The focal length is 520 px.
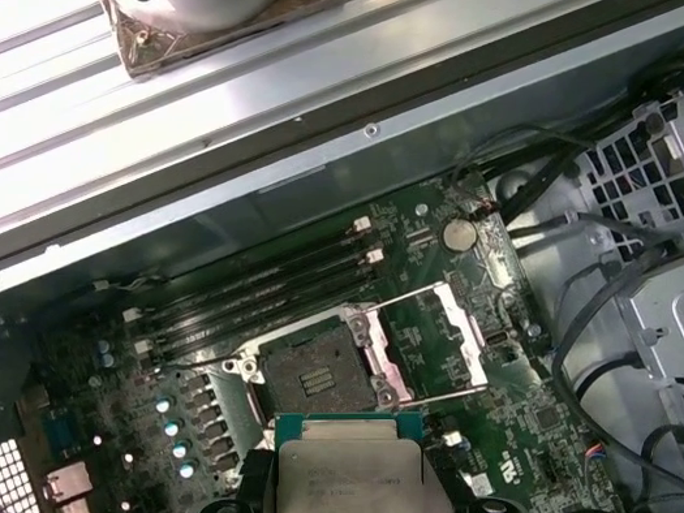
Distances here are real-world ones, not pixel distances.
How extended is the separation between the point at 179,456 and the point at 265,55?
0.871ft

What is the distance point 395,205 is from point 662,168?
5.58 inches

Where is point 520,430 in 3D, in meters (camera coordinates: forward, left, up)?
(0.313, -0.108, -0.105)

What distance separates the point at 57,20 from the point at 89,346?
0.749ft

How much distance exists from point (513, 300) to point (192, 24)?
0.892ft

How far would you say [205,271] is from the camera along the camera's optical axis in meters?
0.318

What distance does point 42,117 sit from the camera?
344 mm

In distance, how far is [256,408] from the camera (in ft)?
0.996

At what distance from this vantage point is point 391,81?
0.180 metres

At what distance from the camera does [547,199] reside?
34.7cm

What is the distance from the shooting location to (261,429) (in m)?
0.307

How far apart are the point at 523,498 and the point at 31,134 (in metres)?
0.394

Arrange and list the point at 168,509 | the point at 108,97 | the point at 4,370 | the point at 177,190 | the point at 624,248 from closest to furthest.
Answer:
the point at 177,190 < the point at 4,370 < the point at 168,509 < the point at 624,248 < the point at 108,97

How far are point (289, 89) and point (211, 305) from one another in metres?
0.153

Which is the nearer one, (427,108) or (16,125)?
(427,108)

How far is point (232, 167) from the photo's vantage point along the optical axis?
17.5 centimetres

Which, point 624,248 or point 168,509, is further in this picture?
point 624,248

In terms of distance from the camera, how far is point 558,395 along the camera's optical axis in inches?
12.45

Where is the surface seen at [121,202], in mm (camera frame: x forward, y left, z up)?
(171, 74, 18)

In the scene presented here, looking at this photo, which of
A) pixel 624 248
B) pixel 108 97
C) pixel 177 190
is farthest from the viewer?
pixel 108 97

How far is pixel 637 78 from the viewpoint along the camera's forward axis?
27.6 centimetres

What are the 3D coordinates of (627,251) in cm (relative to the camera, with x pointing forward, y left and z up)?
(32.5, -17.6, 0.3)

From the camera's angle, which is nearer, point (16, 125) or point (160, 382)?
point (160, 382)
